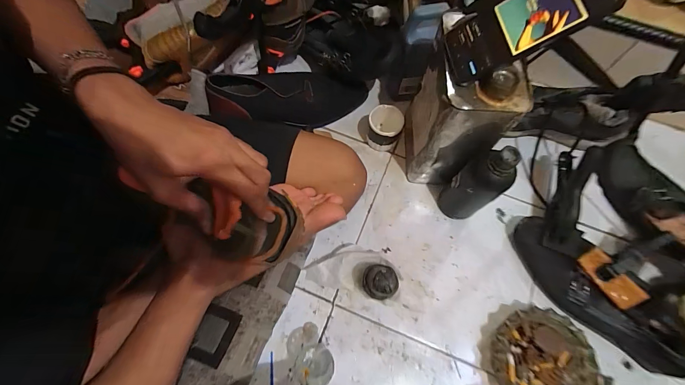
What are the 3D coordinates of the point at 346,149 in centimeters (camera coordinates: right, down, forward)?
(0.7, -6.6, 48.0)

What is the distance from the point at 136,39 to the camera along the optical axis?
0.56m

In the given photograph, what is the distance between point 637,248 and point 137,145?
0.69m

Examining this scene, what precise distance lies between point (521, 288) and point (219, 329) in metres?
0.48

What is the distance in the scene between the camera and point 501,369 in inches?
17.84

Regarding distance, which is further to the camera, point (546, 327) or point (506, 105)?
point (546, 327)

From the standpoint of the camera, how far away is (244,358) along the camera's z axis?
1.459ft

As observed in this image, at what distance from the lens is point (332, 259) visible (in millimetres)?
502

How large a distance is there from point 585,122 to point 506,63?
0.29 metres

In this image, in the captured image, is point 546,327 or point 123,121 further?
point 546,327

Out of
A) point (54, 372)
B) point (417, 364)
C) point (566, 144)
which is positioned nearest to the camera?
point (54, 372)

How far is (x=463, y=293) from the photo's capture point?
0.53 m

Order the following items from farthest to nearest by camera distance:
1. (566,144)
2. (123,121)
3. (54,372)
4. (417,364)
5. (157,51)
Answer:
(566,144) > (157,51) > (417,364) > (54,372) > (123,121)

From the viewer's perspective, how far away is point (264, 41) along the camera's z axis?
23.39 inches

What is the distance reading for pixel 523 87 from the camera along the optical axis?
0.40 metres

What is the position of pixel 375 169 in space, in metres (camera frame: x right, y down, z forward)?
(0.064, -0.045, 0.613)

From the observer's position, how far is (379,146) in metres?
0.62

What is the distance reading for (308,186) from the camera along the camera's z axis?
0.45 metres

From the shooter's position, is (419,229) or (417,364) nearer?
(417,364)

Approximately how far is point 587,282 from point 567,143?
0.27 m

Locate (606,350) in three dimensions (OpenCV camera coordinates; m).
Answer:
(0.409, 0.245, 0.493)

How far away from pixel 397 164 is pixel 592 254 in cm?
35.2

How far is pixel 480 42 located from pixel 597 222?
0.42 m
